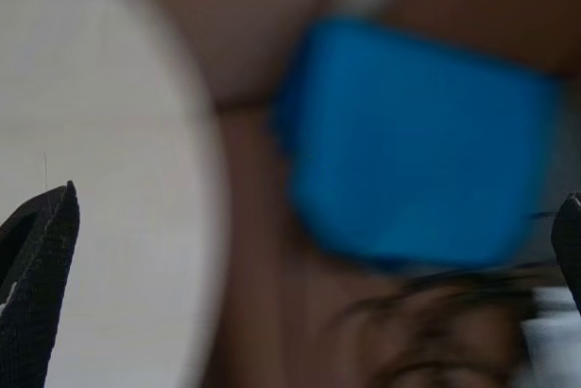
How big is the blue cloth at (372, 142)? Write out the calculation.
Real size ≈ 32.3 cm
Edges: (274, 115), (540, 190)
Apparent size = √((540 - 274)² + (190 - 115)²) = 276 px
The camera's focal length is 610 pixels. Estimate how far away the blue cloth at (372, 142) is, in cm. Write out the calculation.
Depth = focal length · real size / apparent size = 610 · 32.3 / 276 = 71.4 cm
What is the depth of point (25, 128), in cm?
35.0
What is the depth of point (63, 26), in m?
0.387
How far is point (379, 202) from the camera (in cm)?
65.2
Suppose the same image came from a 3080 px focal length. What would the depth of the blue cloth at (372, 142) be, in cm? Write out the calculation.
Depth = focal length · real size / apparent size = 3080 · 32.3 / 276 = 360.4 cm
